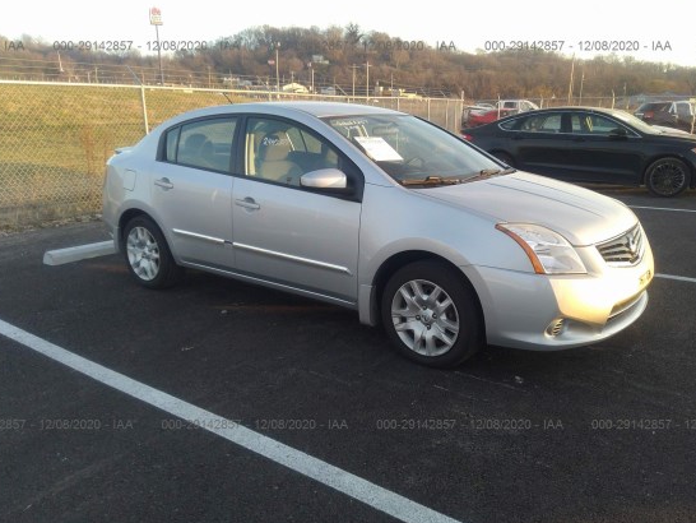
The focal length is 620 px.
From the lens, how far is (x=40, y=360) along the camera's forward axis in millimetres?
4214

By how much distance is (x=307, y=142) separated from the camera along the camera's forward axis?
4546mm

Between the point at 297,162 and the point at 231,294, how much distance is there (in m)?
1.56

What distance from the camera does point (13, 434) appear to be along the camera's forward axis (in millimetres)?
3310

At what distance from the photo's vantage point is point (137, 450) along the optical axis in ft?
10.3

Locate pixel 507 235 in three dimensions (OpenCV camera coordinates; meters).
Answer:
(0.93, -0.15, 3.60)

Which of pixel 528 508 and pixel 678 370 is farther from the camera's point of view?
pixel 678 370

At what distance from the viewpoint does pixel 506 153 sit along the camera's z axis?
11971 mm

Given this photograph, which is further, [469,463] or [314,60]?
[314,60]

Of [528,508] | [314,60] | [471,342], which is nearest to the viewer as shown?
[528,508]

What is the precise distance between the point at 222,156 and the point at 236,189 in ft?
1.24

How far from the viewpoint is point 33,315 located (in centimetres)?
507

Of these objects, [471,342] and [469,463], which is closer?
[469,463]

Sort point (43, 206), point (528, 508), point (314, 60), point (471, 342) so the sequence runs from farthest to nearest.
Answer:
point (314, 60) > point (43, 206) > point (471, 342) > point (528, 508)

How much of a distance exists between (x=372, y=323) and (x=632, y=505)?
200 centimetres

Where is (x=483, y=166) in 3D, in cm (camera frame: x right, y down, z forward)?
(107, -75, 490)

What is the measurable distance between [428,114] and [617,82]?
53.3 metres

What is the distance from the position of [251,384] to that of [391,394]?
2.83ft

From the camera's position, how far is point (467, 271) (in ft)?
12.0

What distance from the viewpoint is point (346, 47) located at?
147 ft

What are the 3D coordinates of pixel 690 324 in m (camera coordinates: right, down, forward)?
(2.54, 0.47, 4.54)

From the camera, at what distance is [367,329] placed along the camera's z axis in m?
4.64

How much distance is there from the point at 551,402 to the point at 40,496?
262cm
